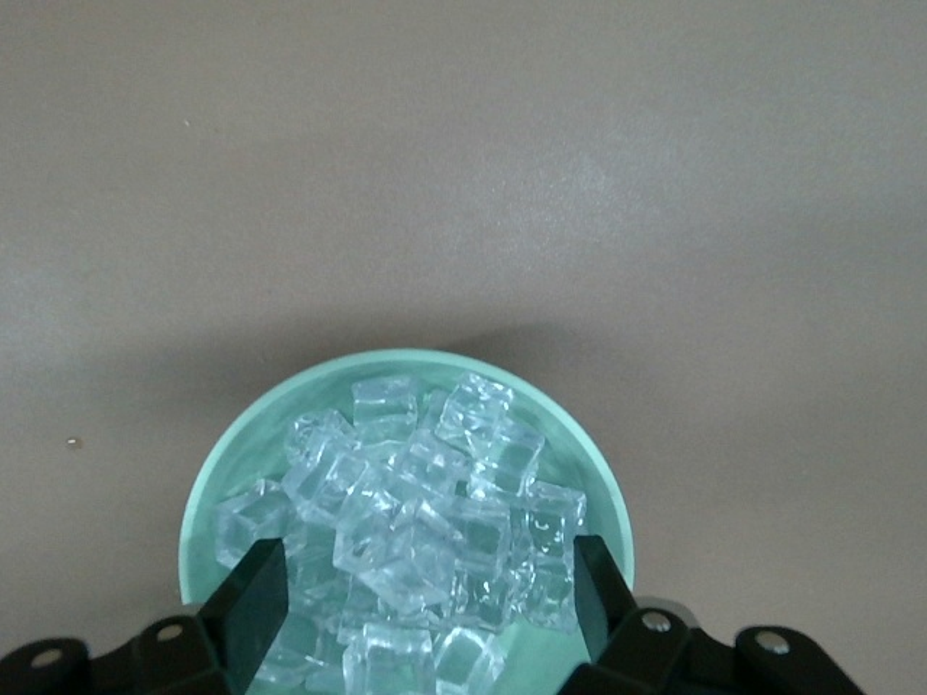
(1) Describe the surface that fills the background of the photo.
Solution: It is a plain, smooth, greyish-brown surface with a slight sheen.
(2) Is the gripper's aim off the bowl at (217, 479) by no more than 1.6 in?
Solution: no
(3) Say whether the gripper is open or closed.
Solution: The gripper is open.
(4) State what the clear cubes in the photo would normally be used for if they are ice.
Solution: Ice cubes are normally used to chill drinks.
